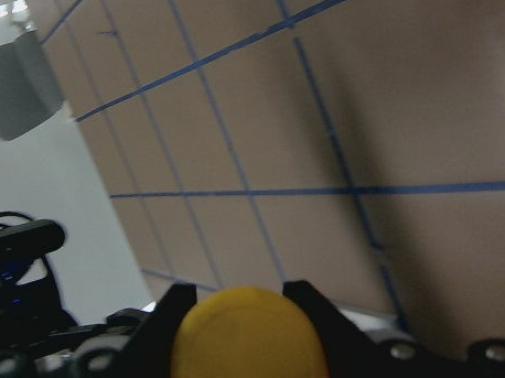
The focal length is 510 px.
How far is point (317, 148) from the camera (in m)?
0.709
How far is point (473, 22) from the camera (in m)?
0.472
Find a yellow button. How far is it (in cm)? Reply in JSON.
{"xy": [246, 336], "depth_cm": 12.6}
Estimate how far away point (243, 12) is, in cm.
72.2
